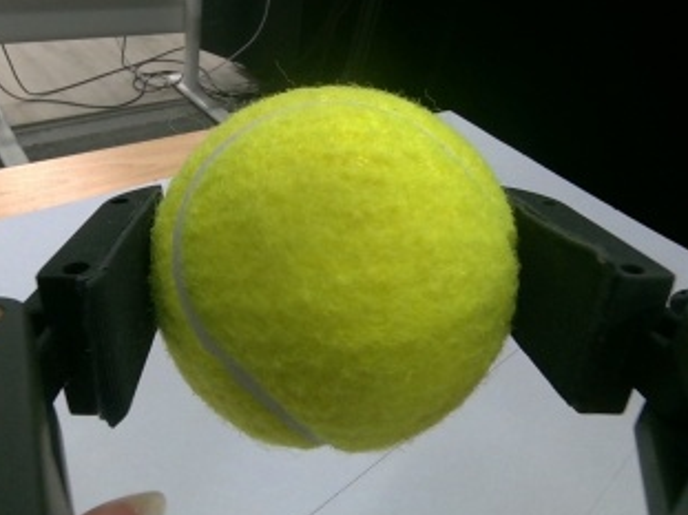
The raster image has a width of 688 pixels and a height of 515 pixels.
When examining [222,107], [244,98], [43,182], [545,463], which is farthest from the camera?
[244,98]

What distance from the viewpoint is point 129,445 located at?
0.25m

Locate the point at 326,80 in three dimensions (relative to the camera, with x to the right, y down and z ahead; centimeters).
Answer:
(-6.9, -65.9, 179.4)

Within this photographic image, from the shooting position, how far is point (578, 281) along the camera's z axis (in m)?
0.09

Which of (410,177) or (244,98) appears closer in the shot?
(410,177)

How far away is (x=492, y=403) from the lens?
13.01 inches

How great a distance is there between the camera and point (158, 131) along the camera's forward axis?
5.930ft

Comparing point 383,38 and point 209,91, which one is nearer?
point 383,38

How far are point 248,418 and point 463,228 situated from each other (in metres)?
0.05

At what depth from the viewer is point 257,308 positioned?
78 millimetres

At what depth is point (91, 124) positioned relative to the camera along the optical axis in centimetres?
173.1

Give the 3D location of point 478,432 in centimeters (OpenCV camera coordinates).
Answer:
(8.4, 11.0, 31.0)

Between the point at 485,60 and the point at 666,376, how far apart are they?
1.44m

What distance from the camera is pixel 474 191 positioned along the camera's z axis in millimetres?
89

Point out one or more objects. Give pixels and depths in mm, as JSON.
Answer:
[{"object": "ball", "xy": [337, 266], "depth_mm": 77}]

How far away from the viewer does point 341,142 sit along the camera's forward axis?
80 millimetres

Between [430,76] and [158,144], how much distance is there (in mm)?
1179

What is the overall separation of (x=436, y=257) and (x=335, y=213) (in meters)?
0.02
